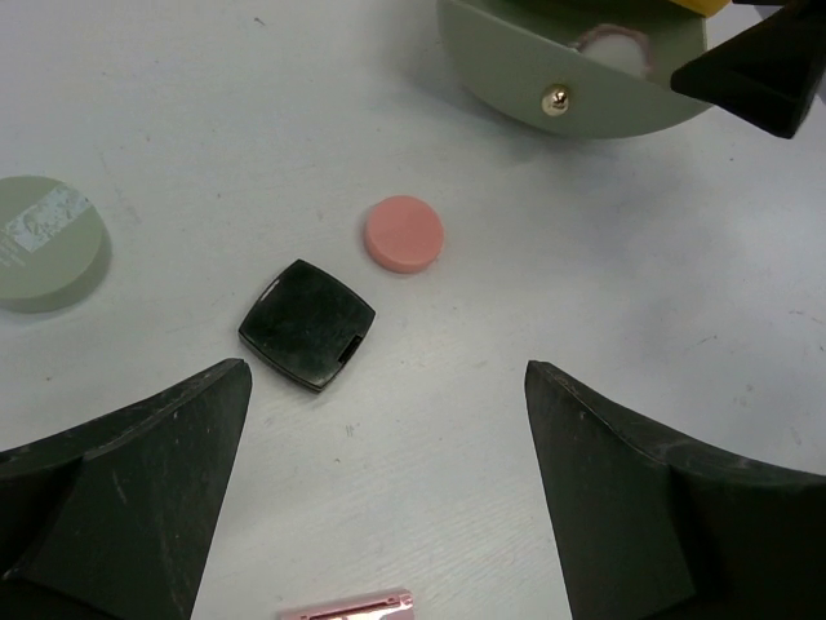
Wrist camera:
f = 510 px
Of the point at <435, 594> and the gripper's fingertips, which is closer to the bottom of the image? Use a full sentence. The point at <435, 594> is nearer the bottom of the image than the gripper's fingertips.
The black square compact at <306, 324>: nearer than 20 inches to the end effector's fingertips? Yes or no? Yes.
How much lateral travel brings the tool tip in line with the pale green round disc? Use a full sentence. The sideways correction needed to align the end effector with the pale green round disc is 7.6 inches left.
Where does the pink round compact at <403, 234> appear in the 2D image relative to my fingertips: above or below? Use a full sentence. The pink round compact at <403, 234> appears above the fingertips in the 2D image.
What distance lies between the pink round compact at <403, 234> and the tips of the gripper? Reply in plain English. Distance from the fingertips to the pink round compact at <403, 234>: 8.6 inches.
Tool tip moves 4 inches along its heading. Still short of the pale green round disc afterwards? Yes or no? Yes.
